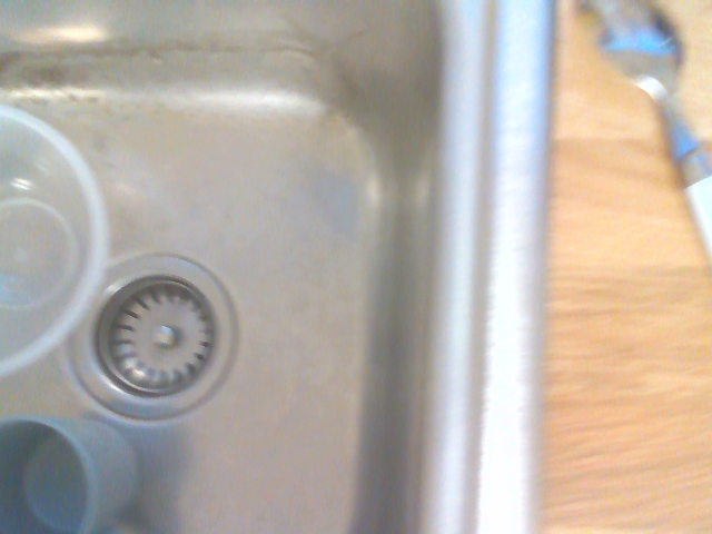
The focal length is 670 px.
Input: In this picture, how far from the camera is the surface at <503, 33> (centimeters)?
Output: About 27.1 centimeters
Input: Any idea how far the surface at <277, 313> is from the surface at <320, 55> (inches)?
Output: About 6.8 inches
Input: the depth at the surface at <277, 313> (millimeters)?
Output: About 460 millimeters
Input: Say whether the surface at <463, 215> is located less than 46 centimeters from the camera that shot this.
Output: Yes
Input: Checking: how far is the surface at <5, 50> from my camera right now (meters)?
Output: About 0.466 meters
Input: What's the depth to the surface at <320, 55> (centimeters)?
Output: About 43.8 centimeters
